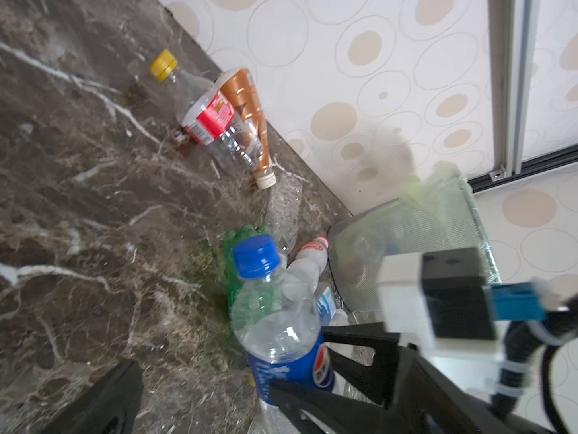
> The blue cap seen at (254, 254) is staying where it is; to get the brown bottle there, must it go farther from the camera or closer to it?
closer
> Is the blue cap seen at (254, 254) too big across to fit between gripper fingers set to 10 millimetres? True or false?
true
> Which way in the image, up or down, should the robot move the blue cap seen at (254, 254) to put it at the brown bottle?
up
